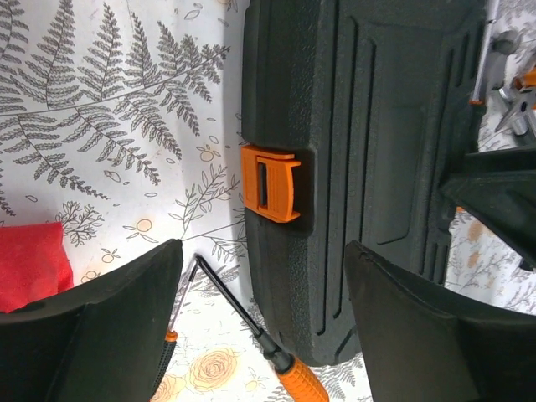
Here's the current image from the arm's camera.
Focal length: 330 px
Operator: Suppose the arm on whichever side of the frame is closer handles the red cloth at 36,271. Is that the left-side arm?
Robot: yes
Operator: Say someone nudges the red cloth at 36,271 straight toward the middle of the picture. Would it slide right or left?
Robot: right
